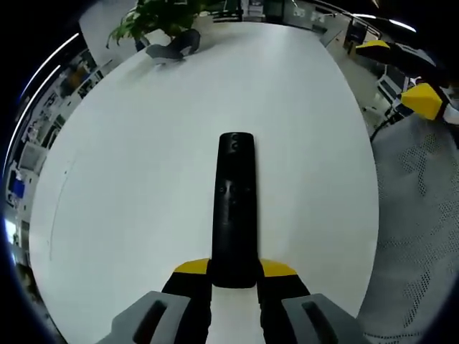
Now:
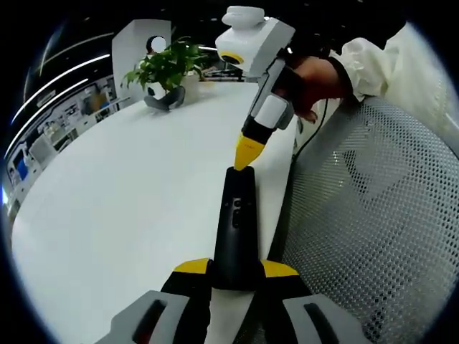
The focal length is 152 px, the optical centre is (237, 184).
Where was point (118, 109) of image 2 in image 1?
[102, 75]
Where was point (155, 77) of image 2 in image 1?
[157, 22]
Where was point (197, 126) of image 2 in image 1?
[246, 78]
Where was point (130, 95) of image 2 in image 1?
[112, 57]
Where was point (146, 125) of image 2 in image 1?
[161, 82]
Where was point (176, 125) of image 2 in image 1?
[212, 77]
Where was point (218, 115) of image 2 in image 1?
[260, 62]
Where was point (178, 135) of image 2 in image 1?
[227, 93]
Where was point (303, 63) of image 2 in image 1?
out of view
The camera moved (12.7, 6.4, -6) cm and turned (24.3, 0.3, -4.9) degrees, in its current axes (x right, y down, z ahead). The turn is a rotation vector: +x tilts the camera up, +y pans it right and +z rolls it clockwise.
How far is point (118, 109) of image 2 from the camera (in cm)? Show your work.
In image 1: (102, 75)
Lens distortion: too large to triangulate
Depth by eye ≈ 207.6 cm
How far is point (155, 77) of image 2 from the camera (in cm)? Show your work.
In image 1: (157, 22)
Lens distortion: too large to triangulate
Depth by eye ≈ 44.2 cm
